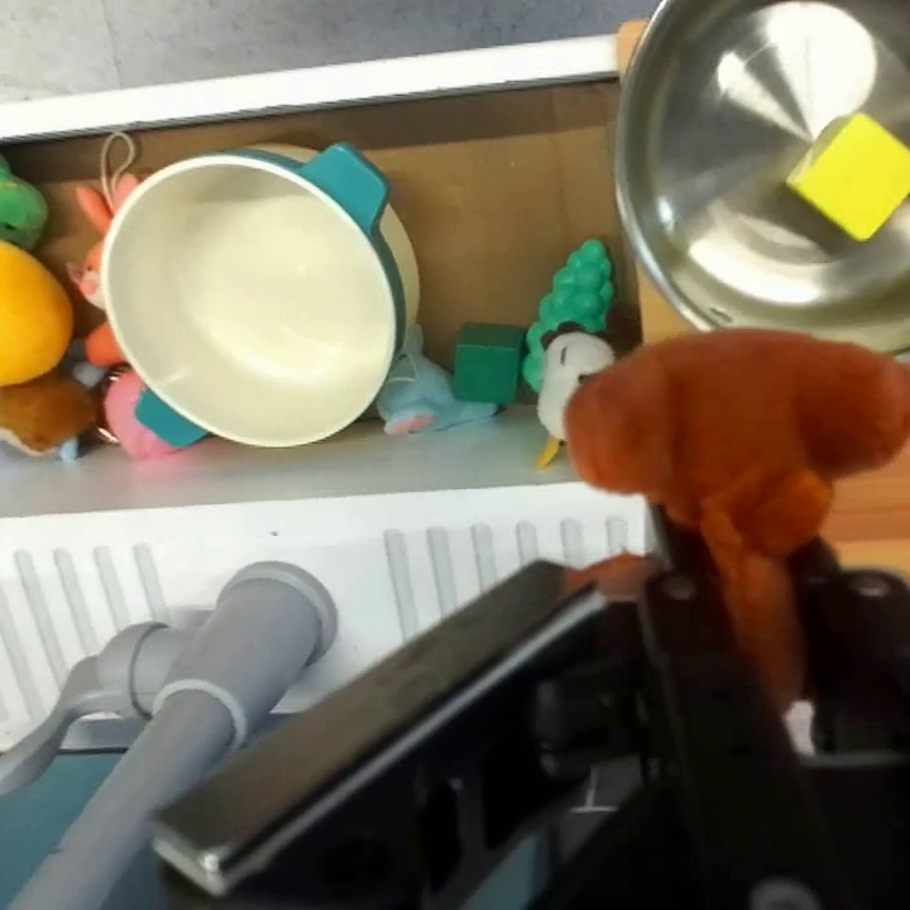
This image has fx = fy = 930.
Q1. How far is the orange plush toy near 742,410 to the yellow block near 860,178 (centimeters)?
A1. around 19.9 cm

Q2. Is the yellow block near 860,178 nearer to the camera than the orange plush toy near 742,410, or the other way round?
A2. the orange plush toy

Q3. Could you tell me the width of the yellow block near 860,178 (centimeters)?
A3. around 3.7 cm

